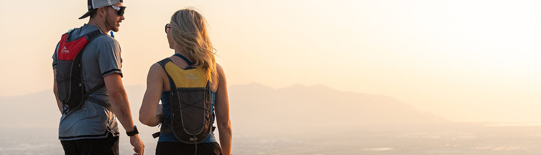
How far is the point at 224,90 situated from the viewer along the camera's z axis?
4.44 meters

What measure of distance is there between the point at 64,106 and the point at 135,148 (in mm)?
777

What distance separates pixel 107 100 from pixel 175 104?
2.31ft

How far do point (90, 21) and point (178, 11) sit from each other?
0.92 metres

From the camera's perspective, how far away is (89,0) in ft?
15.0

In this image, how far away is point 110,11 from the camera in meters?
4.59

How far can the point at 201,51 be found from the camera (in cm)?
410

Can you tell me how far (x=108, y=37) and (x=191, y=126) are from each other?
3.61 feet

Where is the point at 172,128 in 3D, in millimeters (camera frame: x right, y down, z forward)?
(-782, 403, 4090)

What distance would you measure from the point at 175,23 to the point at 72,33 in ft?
3.43

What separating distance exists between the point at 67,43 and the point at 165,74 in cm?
102

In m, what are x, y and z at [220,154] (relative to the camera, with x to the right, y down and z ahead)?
(-0.43, 0.66, 4.38)

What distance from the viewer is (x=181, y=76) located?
4055 millimetres

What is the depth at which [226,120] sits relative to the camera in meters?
4.46

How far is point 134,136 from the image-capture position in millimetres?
4277

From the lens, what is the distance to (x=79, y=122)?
4324mm

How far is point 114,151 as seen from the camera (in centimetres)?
440

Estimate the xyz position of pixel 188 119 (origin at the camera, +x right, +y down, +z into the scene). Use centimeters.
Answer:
(-65, 34, 411)
